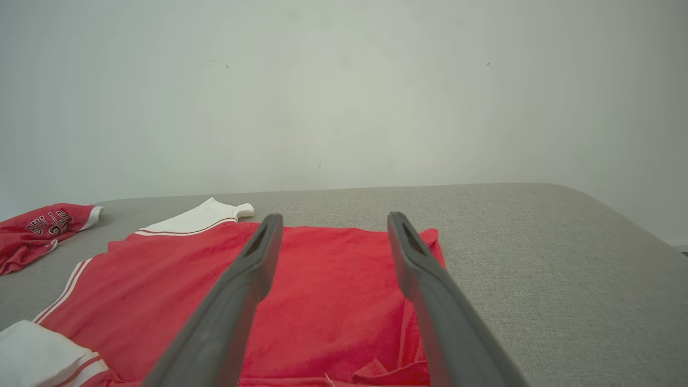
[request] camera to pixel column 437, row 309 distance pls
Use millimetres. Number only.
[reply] 68
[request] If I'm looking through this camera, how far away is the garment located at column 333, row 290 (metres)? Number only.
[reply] 0.262
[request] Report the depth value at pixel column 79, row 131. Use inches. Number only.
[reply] 28.1
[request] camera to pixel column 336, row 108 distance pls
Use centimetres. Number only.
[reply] 61.4
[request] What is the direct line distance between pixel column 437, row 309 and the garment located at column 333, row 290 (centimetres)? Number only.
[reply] 20.8
